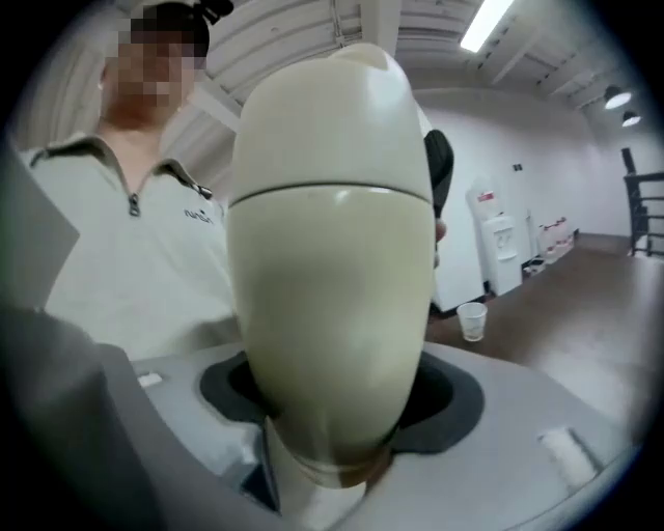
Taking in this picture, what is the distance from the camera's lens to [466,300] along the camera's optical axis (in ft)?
4.41

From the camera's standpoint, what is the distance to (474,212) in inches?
52.12

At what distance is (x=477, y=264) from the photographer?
4.141 ft

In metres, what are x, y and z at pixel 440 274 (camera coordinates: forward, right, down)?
(1.323, 0.990, 0.114)

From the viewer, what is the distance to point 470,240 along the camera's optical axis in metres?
1.24

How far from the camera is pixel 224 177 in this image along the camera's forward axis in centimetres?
165.6

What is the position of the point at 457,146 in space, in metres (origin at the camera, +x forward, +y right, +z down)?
(1.247, 1.354, -1.294)

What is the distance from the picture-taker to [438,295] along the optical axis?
4.573 ft

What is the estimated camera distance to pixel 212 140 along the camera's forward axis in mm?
1349

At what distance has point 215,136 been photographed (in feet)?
4.32

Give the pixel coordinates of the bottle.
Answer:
(333, 259)
